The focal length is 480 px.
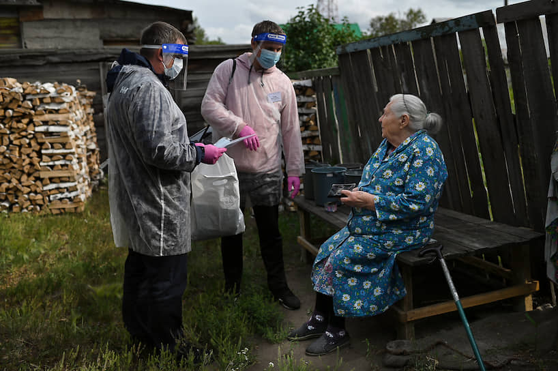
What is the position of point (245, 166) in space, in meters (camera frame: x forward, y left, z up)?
(3.86, 0.27, 0.16)

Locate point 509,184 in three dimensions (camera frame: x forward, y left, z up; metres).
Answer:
(3.67, -1.77, 0.01)

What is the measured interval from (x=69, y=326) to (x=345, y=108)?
163 inches

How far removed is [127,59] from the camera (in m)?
2.81

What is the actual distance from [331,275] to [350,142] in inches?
124

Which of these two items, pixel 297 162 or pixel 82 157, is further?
pixel 82 157

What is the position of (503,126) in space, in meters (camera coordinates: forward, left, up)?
(3.60, -1.70, 0.45)

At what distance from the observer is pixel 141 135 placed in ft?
8.55

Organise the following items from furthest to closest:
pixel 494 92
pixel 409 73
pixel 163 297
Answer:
1. pixel 409 73
2. pixel 494 92
3. pixel 163 297

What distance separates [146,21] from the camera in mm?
12734

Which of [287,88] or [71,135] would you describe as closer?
[287,88]

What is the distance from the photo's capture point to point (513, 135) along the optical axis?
140 inches

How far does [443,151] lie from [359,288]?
1.70m

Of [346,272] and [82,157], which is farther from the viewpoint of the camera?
[82,157]

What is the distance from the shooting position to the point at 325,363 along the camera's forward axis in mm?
3182

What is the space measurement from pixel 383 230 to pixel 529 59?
1582mm

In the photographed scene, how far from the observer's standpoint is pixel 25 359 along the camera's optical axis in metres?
3.22

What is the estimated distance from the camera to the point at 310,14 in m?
14.4

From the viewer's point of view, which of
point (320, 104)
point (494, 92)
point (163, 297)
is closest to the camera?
point (163, 297)

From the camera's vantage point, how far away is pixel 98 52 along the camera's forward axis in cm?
902

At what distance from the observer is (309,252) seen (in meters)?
5.23

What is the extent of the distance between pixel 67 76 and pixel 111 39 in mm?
4098

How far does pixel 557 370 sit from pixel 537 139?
154cm
